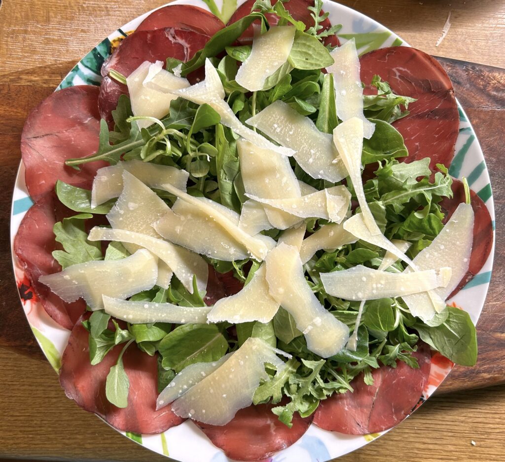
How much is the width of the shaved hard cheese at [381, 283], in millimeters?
14mm
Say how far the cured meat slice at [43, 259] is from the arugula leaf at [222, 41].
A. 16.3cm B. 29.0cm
A. 16.3cm
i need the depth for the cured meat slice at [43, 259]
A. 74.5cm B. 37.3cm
B. 37.3cm
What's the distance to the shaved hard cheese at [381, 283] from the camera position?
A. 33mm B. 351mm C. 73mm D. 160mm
B. 351mm
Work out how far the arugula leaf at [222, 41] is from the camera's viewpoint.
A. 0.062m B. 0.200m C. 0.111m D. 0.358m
D. 0.358m
